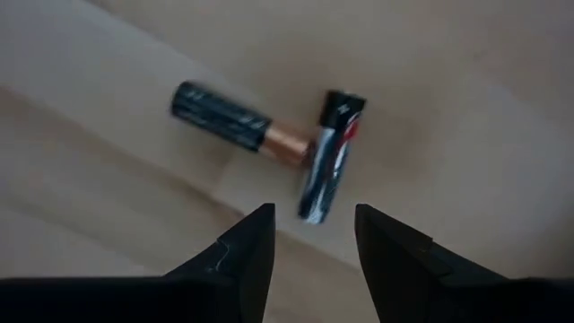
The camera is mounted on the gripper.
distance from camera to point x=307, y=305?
Roughly 0.139 m.

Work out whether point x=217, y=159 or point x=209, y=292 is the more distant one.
Point x=217, y=159.

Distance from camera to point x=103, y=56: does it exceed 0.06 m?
Yes.

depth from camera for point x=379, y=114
Roughly 0.110 m.

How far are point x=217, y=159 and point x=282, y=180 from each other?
Roughly 0.027 m.

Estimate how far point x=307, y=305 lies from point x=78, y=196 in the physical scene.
Roughly 0.113 m.

